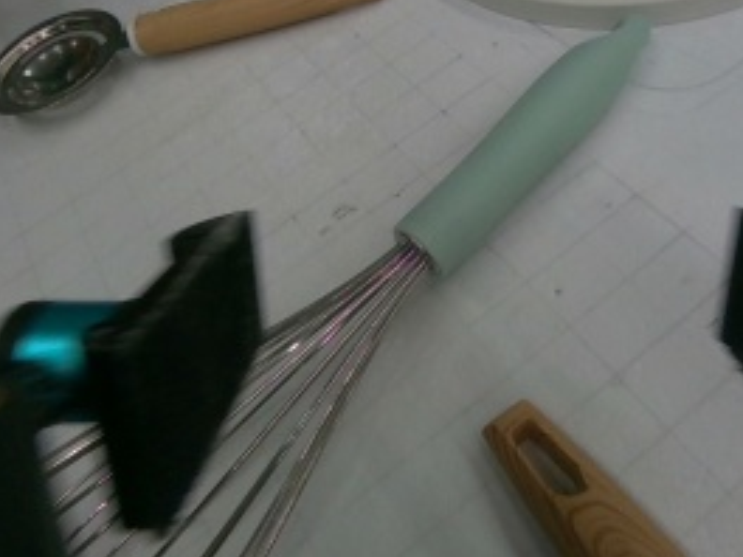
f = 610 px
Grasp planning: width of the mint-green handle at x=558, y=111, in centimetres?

2.3

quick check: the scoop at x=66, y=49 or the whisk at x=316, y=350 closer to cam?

whisk

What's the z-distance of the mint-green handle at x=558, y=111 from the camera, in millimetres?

203

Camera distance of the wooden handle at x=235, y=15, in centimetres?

27.9

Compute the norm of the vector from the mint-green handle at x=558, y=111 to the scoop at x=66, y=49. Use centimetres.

25.3

